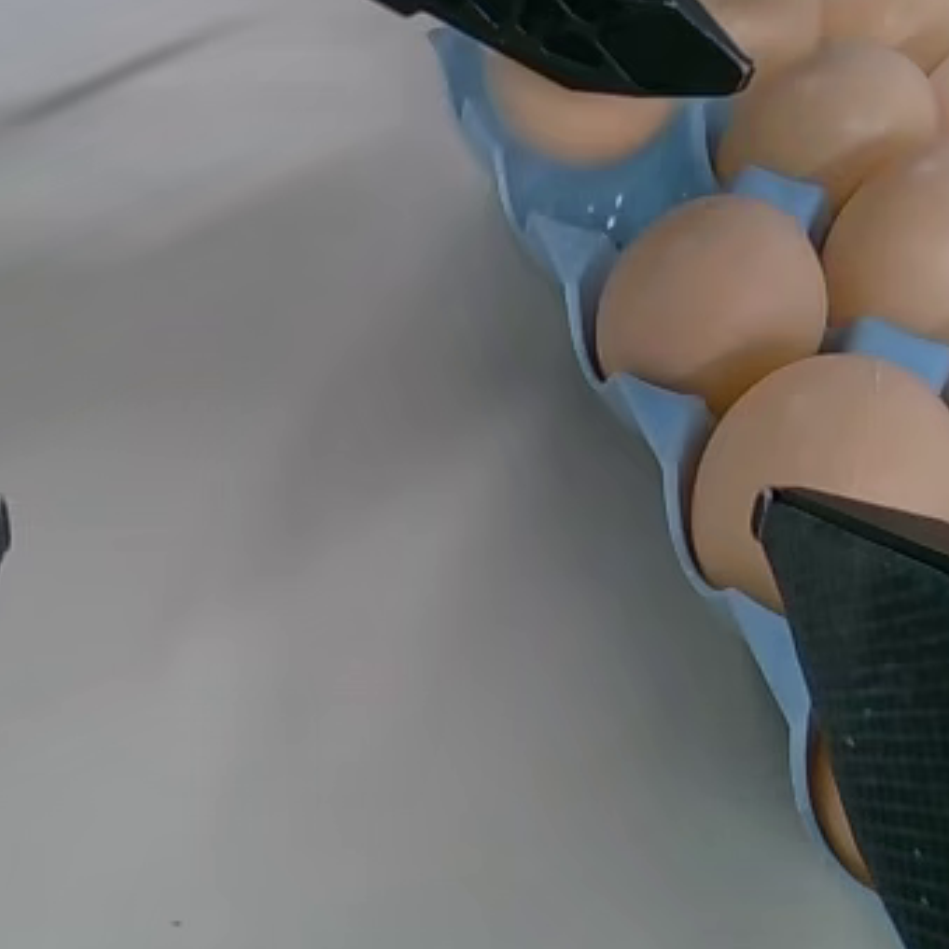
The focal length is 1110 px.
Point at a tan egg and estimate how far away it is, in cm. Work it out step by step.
Position in the image: (855, 426)
Edges: (692, 532), (946, 408)
Apparent span = √((946 − 692)² + (532 − 408)²) = 283 px
True span ≈ 4.3 cm
Distance from the camera = focal length × true span ÷ apparent span = 1110 × 4.3 ÷ 283 = 16.9 cm
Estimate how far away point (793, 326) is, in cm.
19.2
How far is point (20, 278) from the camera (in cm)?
26.5
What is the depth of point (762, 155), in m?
0.23
